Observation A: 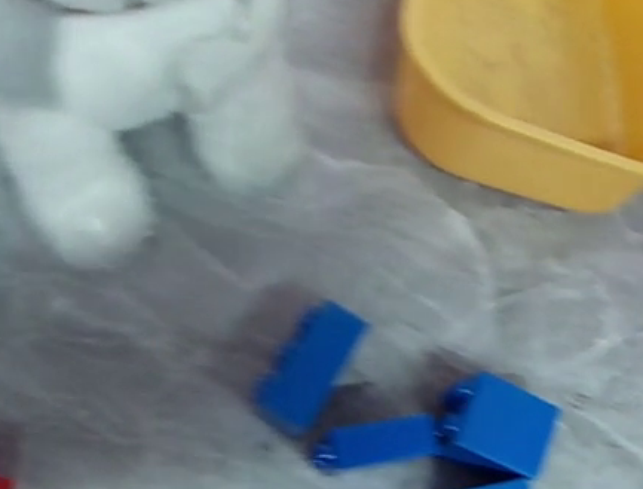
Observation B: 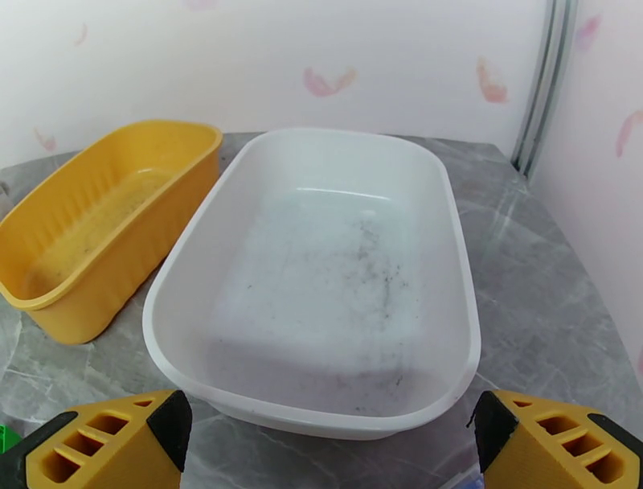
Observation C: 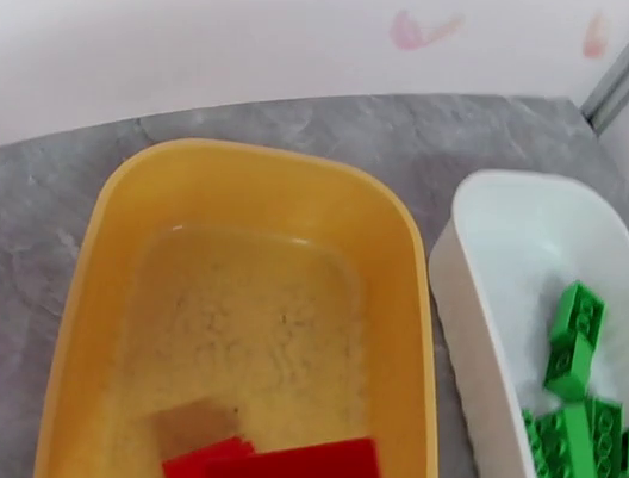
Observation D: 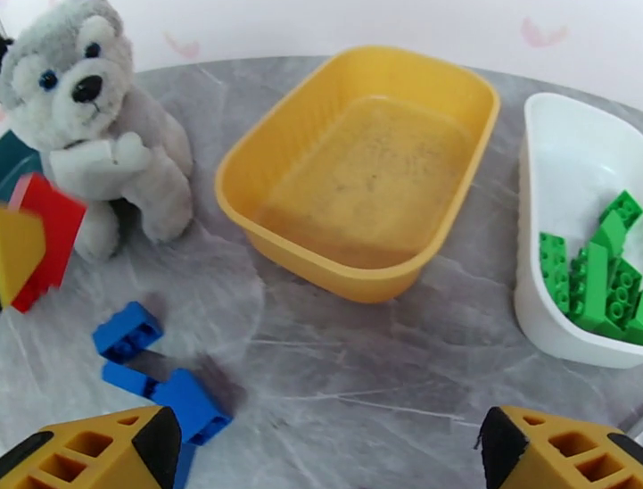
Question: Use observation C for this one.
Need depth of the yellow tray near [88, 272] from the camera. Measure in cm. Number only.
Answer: 20.5

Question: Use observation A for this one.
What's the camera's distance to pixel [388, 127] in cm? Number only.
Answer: 31.6

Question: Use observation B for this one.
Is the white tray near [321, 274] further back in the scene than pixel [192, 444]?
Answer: yep

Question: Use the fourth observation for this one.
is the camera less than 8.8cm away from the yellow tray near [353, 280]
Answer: nope

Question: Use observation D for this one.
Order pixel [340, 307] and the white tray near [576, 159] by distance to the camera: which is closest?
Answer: pixel [340, 307]

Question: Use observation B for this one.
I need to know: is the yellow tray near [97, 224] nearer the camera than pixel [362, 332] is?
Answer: nope

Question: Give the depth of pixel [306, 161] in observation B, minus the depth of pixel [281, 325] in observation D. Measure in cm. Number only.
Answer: 4.4

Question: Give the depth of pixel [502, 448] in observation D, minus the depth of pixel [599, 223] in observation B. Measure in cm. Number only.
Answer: -22.2

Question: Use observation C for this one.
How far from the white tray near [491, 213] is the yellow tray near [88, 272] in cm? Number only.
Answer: 25.3

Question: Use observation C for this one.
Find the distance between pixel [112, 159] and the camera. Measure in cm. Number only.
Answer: 31.6

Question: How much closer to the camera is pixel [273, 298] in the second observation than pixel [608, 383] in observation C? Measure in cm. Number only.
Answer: 7.9

